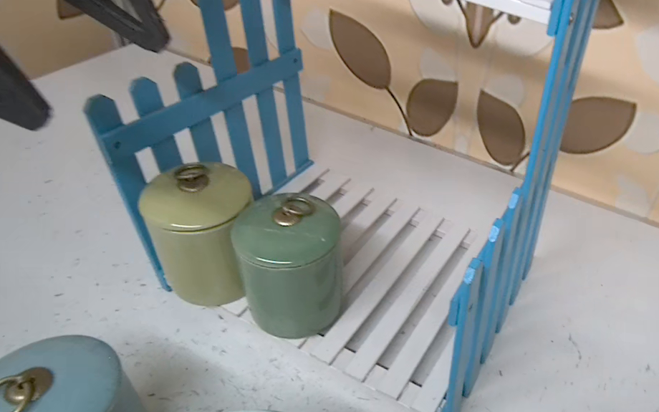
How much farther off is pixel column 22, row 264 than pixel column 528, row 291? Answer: Approximately 81mm.
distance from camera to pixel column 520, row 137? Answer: It's roughly 609mm from the lens.
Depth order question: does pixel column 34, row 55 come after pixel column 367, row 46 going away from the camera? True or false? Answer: true
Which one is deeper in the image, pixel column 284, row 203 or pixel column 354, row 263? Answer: Pixel column 354, row 263 is farther.
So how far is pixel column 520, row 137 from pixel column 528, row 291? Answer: They're about 229mm apart.
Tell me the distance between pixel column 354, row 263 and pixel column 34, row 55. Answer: 648mm
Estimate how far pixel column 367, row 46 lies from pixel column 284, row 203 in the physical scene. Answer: Around 364mm.
